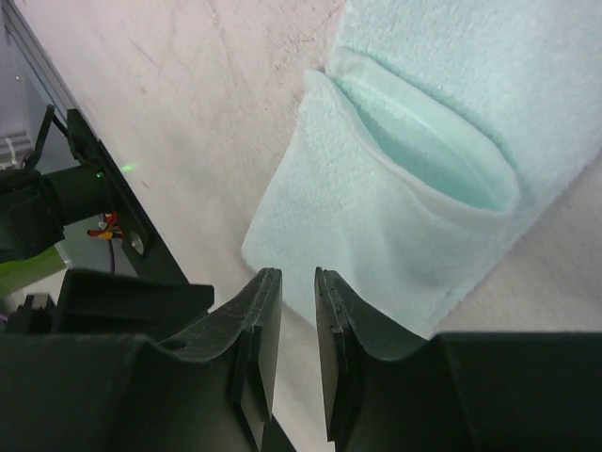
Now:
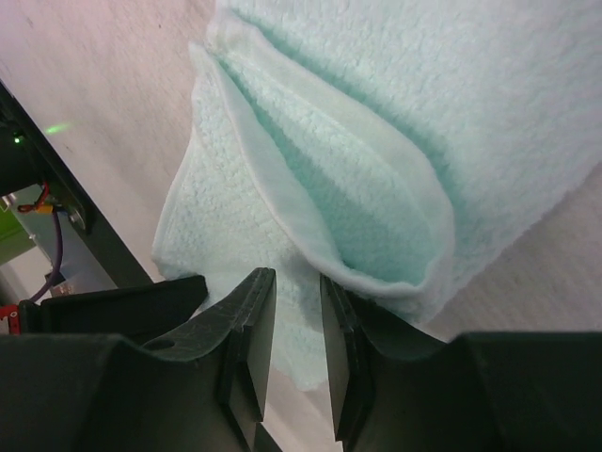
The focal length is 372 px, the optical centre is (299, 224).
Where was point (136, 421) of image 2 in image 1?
on the gripper
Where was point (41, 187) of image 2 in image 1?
[98, 215]
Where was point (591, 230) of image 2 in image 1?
[550, 256]
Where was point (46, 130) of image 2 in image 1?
[125, 168]
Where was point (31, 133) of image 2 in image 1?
[109, 170]
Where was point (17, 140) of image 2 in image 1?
[98, 176]
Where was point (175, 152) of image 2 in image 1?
[255, 193]
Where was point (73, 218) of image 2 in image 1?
[134, 244]
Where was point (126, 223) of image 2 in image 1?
[187, 249]
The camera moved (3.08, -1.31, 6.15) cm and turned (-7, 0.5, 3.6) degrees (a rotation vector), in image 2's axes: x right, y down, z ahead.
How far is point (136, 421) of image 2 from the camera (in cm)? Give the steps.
Match in image 1: it moves with the camera, so can't triangulate
Depth ≈ 4.2 cm
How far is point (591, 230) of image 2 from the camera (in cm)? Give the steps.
Match in image 1: (550, 256)
Lens distortion: small
Corrected for the turn = (550, 256) rotated by (7, -0.5, -3.6) degrees = (545, 195)
Parallax in x = 545 − 591 = -46 px
Pixels from centre = 545 − 299 = 246 px
Depth = (focal length × move right − pixels from centre × move ahead) / parallax = (372 × 3.08 − 246 × 6.15) / (-46) = (1145.76 − 1512.9) / (-46) = -367.14 / (-46) = 8.0 cm
